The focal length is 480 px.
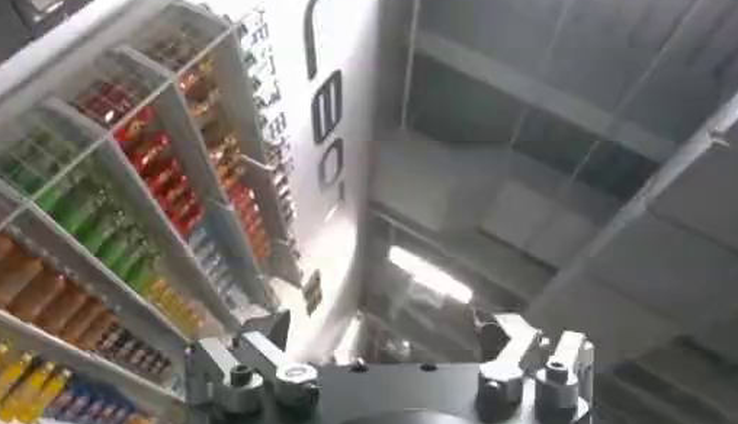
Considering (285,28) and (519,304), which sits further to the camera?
(519,304)

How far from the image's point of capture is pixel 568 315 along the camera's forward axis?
540.1 centimetres

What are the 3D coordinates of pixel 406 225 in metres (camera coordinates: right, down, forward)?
(0.496, 0.186, 6.537)

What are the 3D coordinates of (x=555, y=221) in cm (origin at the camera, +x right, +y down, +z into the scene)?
(190.8, 9.6, 494.1)

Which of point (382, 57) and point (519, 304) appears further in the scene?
point (519, 304)

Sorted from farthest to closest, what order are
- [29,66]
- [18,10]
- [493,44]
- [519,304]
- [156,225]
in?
[519,304], [493,44], [156,225], [29,66], [18,10]

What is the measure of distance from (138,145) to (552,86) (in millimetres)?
3132

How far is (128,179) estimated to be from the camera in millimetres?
1783

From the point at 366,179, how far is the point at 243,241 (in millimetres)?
2928

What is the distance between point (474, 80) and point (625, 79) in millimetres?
1227

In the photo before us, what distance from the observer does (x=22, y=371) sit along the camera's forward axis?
1.836 metres

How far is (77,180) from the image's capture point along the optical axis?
1659 millimetres

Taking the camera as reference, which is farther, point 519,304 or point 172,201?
point 519,304

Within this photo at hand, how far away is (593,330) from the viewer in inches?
210.36

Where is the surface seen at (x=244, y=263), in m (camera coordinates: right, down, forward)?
(-0.856, 0.354, 3.303)

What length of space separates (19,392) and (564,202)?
4.337 meters

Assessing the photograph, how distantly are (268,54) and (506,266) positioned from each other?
4.369m

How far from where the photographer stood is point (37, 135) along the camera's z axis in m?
1.633

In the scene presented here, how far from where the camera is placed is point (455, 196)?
211.97 inches

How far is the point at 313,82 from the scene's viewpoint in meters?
3.262

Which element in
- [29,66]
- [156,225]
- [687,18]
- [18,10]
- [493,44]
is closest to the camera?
[18,10]

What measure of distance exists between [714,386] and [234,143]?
5248mm

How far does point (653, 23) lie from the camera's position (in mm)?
3074
